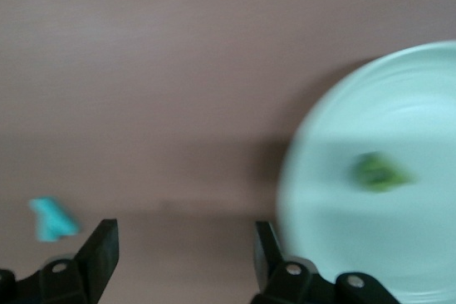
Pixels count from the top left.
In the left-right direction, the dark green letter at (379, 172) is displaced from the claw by 12.9 centimeters right.
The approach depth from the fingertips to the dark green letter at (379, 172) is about 5.8 centimeters.
